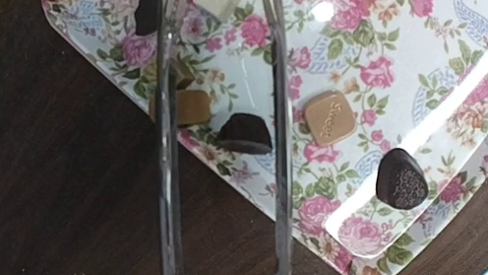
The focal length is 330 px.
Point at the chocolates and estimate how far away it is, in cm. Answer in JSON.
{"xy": [330, 118], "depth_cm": 16.9}
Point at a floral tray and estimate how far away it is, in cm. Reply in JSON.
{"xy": [449, 44], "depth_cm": 15.6}
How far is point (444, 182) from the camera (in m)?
0.17
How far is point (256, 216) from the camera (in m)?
0.20
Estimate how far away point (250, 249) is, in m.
0.20
